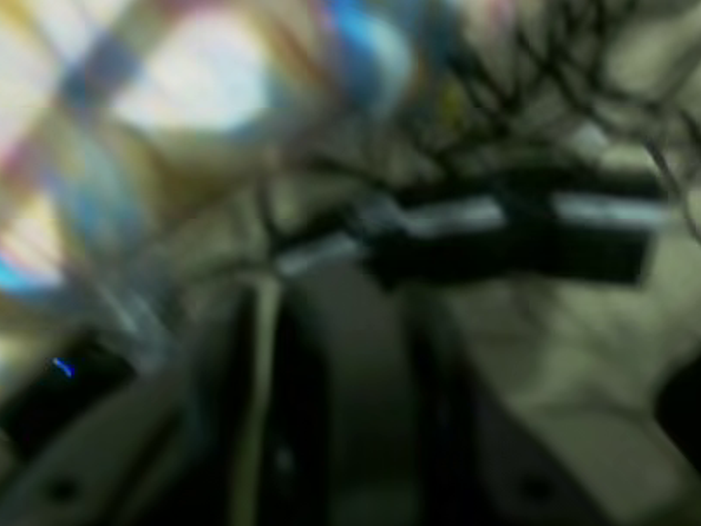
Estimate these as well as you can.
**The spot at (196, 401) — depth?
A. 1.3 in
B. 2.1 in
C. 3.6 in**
C. 3.6 in

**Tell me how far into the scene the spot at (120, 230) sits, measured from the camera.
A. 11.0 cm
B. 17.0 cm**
B. 17.0 cm

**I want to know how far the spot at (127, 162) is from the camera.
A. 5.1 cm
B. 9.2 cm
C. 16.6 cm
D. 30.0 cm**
C. 16.6 cm

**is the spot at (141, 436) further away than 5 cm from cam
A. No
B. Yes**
B. Yes

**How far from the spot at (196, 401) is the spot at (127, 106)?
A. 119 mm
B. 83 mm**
B. 83 mm

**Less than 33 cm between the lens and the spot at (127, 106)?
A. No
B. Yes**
B. Yes

